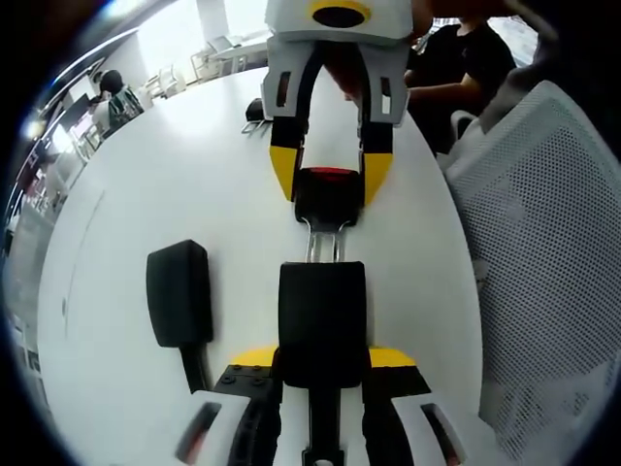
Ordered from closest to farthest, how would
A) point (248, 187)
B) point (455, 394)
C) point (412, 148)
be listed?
point (455, 394) < point (248, 187) < point (412, 148)

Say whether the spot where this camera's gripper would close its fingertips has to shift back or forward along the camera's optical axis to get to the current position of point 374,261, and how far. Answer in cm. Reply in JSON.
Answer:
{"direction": "forward", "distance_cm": 2.7}

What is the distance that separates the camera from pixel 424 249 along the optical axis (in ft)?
0.480

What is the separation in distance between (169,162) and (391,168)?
0.890 feet

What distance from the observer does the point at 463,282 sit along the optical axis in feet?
0.439

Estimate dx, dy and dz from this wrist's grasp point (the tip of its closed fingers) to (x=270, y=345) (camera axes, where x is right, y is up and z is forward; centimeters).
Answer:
(-3.6, -0.4, 0.4)

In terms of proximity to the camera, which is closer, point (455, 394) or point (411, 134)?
point (455, 394)

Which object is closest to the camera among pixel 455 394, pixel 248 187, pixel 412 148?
pixel 455 394

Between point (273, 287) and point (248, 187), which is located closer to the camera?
point (273, 287)

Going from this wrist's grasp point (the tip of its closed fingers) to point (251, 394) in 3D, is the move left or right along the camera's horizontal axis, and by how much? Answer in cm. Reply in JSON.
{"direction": "left", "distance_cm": 2.8}

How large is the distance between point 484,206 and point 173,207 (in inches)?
12.23

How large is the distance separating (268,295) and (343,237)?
2.69 inches

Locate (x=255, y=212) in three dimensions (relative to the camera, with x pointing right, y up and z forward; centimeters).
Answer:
(-5.3, 2.9, 16.1)

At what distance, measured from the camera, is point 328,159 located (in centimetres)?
18.6

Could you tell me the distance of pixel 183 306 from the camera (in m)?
0.106

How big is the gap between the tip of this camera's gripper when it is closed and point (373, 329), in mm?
32

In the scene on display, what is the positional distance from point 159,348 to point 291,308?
0.412 feet

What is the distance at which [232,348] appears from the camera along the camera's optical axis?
0.118 meters

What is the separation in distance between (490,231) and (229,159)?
27.5cm

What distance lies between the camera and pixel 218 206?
0.165 metres

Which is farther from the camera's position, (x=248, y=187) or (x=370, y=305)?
(x=248, y=187)

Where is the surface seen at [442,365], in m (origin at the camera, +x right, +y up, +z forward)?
(0.086, -0.083, 0.109)

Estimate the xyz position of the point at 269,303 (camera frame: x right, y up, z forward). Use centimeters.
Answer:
(-3.4, -3.7, 13.1)

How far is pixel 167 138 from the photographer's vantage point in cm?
23.1

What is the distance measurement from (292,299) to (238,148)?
0.187 meters

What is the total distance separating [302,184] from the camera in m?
0.149

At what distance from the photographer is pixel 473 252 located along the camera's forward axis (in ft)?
0.538
